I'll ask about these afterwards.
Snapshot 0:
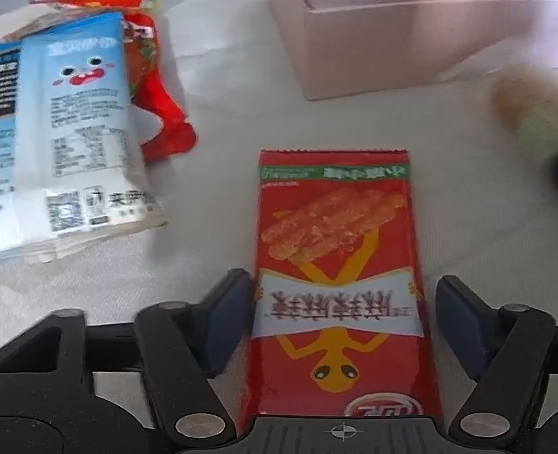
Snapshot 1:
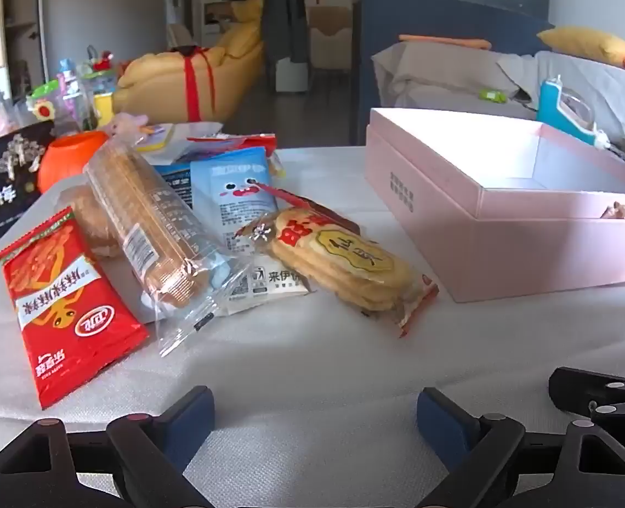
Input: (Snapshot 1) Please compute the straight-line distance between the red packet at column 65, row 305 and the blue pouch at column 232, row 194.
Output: approx. 121 mm
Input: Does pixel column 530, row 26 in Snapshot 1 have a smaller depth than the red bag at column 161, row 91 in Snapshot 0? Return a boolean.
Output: false
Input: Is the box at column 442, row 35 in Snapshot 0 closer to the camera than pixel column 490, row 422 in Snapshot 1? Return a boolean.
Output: false
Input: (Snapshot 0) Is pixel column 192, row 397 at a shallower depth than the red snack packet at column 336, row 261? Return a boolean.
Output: true
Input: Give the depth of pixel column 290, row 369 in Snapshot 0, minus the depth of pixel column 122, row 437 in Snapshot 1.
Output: 61 mm
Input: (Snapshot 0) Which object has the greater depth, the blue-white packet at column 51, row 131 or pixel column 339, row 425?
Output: the blue-white packet at column 51, row 131
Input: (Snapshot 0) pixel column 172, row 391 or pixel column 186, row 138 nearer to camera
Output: pixel column 172, row 391
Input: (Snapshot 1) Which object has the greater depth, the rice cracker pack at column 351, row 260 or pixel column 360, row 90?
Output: pixel column 360, row 90
